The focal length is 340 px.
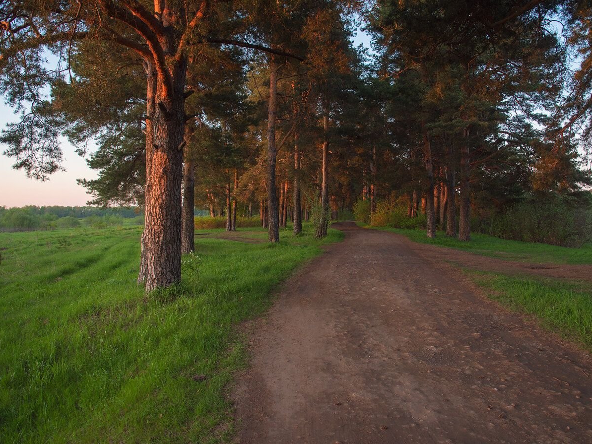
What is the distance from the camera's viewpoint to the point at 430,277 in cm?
857

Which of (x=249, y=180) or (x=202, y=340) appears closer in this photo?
(x=202, y=340)

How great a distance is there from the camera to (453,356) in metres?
4.02

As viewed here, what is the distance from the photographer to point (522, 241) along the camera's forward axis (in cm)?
2434

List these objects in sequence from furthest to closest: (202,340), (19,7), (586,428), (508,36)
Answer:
(508,36), (19,7), (202,340), (586,428)

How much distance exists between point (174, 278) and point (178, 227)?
102 centimetres

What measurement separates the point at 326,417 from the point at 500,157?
22391 mm

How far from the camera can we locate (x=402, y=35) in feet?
23.8

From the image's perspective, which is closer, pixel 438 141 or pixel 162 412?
pixel 162 412

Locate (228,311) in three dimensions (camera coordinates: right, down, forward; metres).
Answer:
(-1.15, 1.53, 5.81)

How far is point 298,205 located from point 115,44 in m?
15.7

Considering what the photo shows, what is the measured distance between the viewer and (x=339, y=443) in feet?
8.30

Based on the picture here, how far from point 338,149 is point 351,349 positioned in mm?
19376

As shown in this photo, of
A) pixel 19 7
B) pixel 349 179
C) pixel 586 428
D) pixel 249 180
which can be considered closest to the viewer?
pixel 586 428

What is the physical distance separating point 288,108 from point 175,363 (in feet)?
56.3

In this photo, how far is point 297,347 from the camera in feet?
14.5

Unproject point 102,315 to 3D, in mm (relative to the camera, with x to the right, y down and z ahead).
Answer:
(-3195, 1553, 5662)

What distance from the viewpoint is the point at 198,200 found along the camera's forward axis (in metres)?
37.3

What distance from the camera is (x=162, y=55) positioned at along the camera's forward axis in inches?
239

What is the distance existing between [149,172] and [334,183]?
3156 cm

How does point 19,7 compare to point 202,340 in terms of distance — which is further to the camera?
point 19,7

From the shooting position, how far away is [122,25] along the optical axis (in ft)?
26.4

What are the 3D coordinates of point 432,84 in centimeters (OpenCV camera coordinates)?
(620, -627, 1555)
